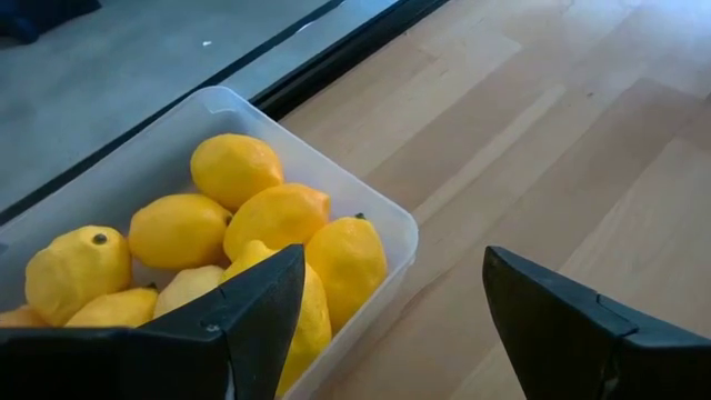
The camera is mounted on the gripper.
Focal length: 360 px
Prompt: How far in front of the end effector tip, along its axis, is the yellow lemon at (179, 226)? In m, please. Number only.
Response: 0.100

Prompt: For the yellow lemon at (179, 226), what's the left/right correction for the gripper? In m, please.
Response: left: 0.118

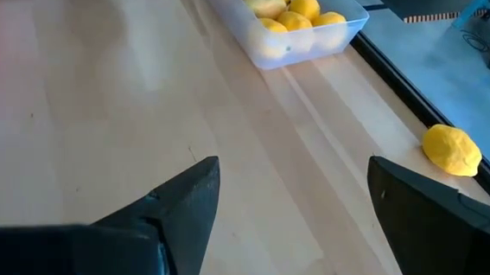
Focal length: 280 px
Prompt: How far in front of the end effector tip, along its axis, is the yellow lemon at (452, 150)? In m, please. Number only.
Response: 0.200

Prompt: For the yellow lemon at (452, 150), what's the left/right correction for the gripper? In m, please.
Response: right: 0.206

